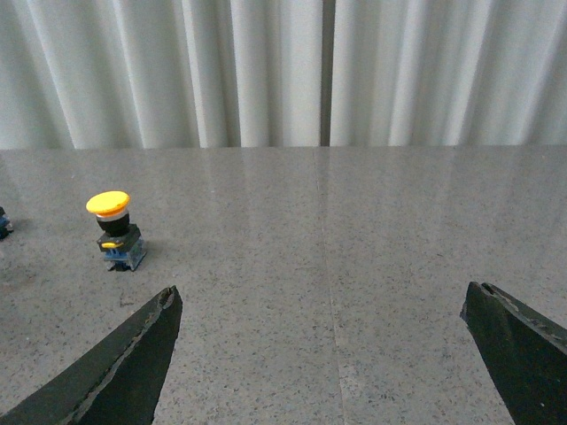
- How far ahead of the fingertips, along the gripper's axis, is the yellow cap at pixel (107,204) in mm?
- Approx. 219 millimeters.
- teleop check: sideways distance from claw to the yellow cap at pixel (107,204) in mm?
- About 177 millimeters left.
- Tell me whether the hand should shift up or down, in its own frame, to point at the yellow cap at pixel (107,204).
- You'd move down.
